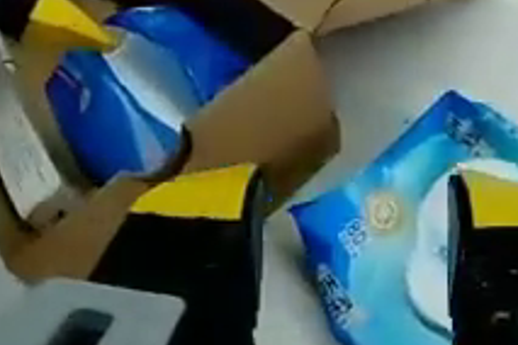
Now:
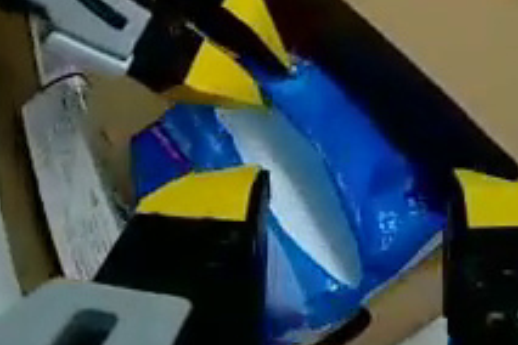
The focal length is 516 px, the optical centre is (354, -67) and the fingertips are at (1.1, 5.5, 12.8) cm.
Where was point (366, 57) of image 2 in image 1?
out of view
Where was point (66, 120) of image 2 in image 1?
[2, 89]
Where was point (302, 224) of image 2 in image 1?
[169, 114]
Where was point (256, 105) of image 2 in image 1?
[114, 35]
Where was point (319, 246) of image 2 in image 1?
[174, 116]
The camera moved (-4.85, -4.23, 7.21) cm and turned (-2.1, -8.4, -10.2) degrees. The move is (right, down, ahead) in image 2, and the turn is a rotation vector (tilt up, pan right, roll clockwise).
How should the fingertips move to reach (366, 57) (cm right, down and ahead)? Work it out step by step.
In image 1: out of view, so can't triangulate
Depth by eye ~ 19.8 cm
Right of the camera = (x - centre x) * depth / focal length = (366 - 354) * 19.8 / 516 = 0.5 cm
Down from the camera = (y - centre y) * depth / focal length = (57 - (-67)) * 19.8 / 516 = 4.8 cm
From the fingertips = (right, down, depth) - fingertips = (0.5, 4.8, 19.8) - (1.1, 5.5, 12.8) = (-0.6, -0.7, 7.0) cm
Between the fingers? no
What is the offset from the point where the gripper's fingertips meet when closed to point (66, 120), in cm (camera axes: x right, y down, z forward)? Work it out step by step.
In image 1: (2, 89)
Lens distortion: too large to triangulate
Depth by eye ~ 18.8 cm
Right of the camera ~ -12.5 cm
Down from the camera ~ 8.1 cm
From the fingertips = (right, down, depth) - fingertips = (-12.5, 8.1, 18.8) - (1.1, 5.5, 12.8) = (-13.6, 2.6, 6.0) cm
Between the fingers? no
